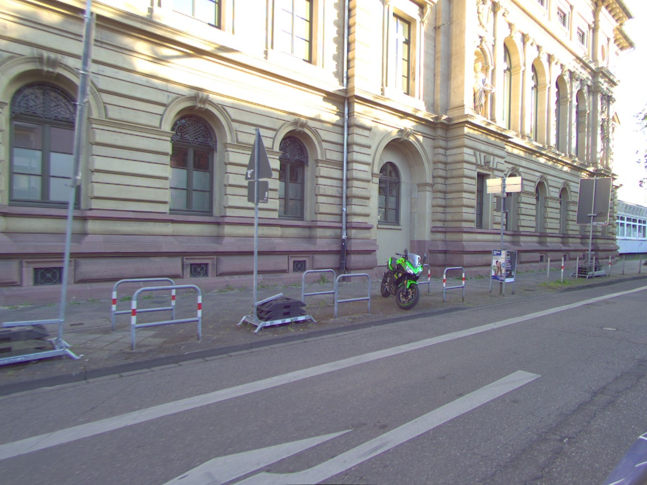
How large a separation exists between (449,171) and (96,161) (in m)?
11.8

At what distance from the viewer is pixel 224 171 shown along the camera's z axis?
1033 cm

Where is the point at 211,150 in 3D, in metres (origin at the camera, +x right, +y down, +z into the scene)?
(-2.94, -2.30, 10.53)

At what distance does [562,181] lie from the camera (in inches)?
838

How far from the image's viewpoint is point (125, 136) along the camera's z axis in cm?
864

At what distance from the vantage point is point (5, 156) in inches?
304

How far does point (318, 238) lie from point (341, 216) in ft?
3.79

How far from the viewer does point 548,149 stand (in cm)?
1960

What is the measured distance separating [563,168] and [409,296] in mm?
17877

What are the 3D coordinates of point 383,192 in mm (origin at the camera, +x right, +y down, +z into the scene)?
(2215, -1763, 14595)

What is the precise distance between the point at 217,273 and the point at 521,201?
48.9 feet

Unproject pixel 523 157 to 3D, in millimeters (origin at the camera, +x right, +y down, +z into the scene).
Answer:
(9238, -3761, 18355)

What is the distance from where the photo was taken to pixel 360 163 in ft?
41.9

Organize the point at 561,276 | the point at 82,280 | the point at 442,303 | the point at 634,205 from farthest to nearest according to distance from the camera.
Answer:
1. the point at 634,205
2. the point at 561,276
3. the point at 442,303
4. the point at 82,280

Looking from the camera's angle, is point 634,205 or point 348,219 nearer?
point 348,219

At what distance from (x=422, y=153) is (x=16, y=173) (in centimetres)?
1207

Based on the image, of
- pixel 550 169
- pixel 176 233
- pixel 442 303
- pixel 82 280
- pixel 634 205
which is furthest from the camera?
pixel 634 205

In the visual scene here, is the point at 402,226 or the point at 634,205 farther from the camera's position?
the point at 634,205

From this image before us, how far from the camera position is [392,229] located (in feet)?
48.5

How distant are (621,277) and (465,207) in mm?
8017

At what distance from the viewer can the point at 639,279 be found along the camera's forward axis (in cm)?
1745

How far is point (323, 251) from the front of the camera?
12149 millimetres

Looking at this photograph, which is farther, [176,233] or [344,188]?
[344,188]
